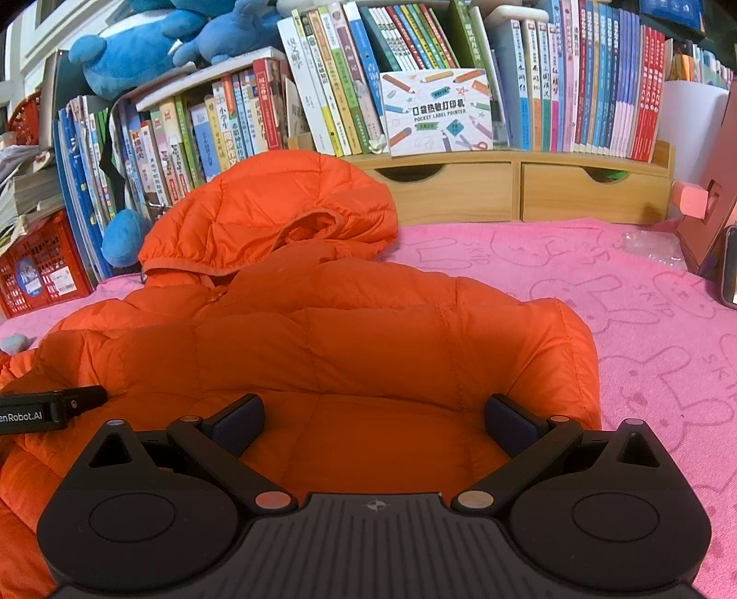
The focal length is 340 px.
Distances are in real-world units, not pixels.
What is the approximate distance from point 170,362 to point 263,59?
0.316 meters

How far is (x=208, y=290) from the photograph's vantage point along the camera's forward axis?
252 mm

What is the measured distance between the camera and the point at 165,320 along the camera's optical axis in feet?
0.705

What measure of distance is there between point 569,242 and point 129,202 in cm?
54.2

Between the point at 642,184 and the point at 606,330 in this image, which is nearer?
the point at 606,330

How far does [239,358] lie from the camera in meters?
0.159

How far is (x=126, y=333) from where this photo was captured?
0.182 metres

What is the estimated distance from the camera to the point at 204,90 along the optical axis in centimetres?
32.5

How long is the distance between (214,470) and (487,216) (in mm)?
368

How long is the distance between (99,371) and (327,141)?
0.356m

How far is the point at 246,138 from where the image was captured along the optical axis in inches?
14.03

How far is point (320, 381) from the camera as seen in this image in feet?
0.518

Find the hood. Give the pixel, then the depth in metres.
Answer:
[272, 216], 0.305 metres

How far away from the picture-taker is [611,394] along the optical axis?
0.514 feet

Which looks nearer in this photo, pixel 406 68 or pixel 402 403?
pixel 402 403

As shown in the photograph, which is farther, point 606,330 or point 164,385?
point 606,330

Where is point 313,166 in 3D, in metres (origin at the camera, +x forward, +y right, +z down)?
(0.321, -0.063, -0.152)

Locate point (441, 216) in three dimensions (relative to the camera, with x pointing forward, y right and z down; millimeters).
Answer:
(363, 72, -110)
